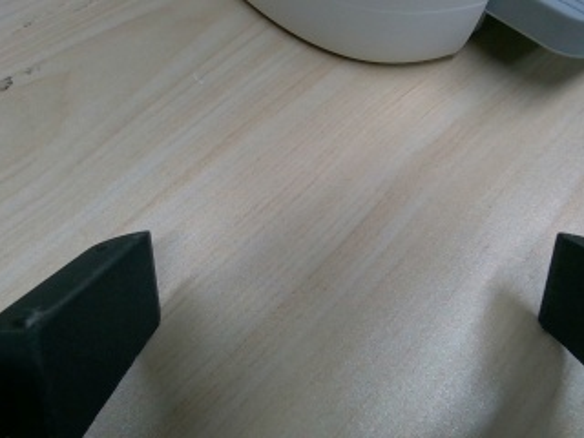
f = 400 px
**Question:** Please report the distance between the lens and the spot at <285, 307>.
**Answer:** Around 3.9 in.

**Question:** Can you estimate how far the spot at <263, 152> is from the spot at <583, 314>?
**Answer:** Around 3.5 in.

**Question:** Please tell me the depth of the spot at <384, 396> as seen from the camera.
**Answer:** Around 3.5 in.

